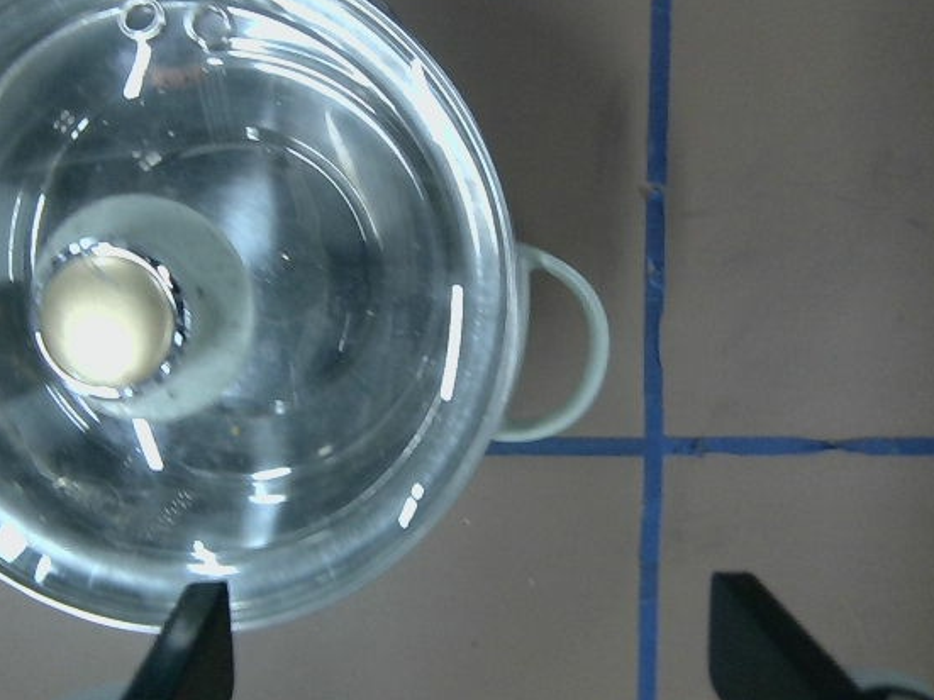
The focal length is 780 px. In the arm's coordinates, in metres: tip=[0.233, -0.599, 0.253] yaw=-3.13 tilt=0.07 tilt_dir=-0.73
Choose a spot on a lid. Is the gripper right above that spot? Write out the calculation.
Lid: at (190, 283)
Spot straight below the gripper: (459, 458)
Offset right in the image ≈ -0.078 m
Offset up in the image ≈ 0.064 m
Image right, in the arm's axes = (cos(yaw), sin(yaw)) = (cos(-3.13), sin(-3.13)) = (-1.000, -0.012)
Image up, in the arm's axes = (-sin(yaw), cos(yaw)) = (0.012, -1.000)
Move = offset right * image right + offset up * image up = -0.078 * (-1.000, -0.012) + 0.064 * (0.012, -1.000) = (0.079, -0.063) m
Goal = tip + move = (0.233, -0.599) + (0.079, -0.063) = (0.312, -0.662) m
Length of the move = sqrt(0.079^2 + (-0.063)^2) = 0.101 m
Lined up (within 0.02 m)? 0.101 >= 0.02, so no
